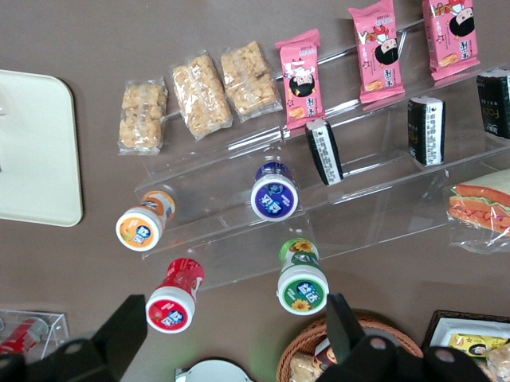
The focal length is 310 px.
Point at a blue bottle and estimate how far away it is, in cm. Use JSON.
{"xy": [274, 192], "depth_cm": 35.4}
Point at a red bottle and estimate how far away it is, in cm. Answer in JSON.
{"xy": [175, 298], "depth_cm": 34.0}
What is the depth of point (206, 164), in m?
0.51
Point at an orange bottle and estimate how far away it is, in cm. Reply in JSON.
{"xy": [143, 222], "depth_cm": 37.6}
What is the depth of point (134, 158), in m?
0.53
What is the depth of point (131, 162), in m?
0.53
